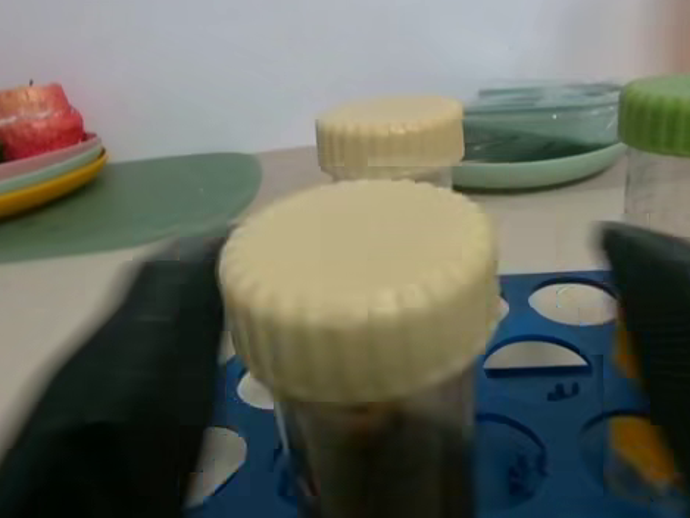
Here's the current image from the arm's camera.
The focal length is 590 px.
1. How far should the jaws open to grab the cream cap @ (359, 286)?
about 3.4 centimeters
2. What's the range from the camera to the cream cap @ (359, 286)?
about 6.6 centimeters
